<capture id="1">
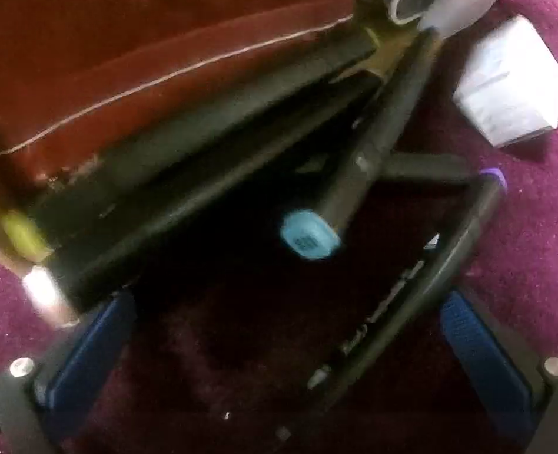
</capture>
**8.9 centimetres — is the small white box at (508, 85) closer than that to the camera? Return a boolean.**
False

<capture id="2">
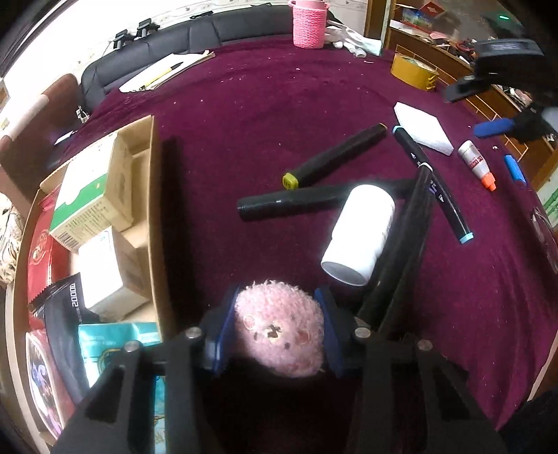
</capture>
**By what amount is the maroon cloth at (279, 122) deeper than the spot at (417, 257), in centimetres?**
8.5 centimetres

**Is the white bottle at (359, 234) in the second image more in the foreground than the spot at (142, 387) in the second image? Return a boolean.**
False

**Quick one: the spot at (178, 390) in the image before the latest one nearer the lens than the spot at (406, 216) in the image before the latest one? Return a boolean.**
True

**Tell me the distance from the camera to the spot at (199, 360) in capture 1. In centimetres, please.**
10.8 centimetres

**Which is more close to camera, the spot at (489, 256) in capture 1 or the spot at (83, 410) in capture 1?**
The spot at (83, 410) in capture 1

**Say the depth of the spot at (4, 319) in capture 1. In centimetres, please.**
11.1 centimetres

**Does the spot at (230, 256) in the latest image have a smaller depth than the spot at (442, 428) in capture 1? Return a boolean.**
False

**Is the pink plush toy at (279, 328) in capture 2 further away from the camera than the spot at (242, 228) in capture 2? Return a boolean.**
False

